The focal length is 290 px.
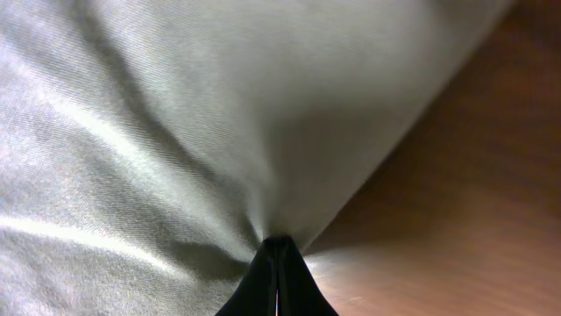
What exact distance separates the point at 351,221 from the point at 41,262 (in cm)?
12.9

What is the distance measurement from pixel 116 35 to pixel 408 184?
0.10m

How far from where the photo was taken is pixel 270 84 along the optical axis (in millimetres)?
84

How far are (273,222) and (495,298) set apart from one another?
0.250ft

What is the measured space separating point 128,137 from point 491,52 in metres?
0.11

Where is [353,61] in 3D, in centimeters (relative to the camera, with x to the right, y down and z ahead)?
(2.1, -2.6, 7.9)

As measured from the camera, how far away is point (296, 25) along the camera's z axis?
0.258 feet

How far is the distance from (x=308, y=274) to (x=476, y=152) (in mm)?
58

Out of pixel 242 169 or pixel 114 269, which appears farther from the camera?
pixel 114 269

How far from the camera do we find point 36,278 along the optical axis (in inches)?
4.82

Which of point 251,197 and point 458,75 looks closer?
point 458,75

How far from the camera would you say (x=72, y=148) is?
4.02 inches

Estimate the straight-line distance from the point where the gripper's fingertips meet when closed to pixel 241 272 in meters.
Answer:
0.02

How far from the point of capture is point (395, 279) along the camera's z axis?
97mm

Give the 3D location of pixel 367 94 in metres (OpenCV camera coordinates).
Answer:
(0.026, -0.018, 0.081)

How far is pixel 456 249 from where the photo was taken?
0.09 m

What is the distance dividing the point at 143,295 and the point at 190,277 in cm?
2.5

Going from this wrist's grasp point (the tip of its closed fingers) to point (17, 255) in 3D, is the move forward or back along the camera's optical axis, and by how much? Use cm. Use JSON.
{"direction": "forward", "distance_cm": 2.5}

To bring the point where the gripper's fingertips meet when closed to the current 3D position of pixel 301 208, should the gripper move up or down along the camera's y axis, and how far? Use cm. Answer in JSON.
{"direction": "up", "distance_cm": 1.8}

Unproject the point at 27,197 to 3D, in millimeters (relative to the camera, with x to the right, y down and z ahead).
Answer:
(-98, 16, 110)

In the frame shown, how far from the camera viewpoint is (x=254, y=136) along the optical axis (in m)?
0.09

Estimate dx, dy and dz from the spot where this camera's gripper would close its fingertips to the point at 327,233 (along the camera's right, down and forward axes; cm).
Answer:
(1.7, -0.9, 0.2)

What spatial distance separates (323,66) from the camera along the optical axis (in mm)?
80

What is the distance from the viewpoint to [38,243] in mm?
117

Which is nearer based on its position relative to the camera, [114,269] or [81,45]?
[81,45]
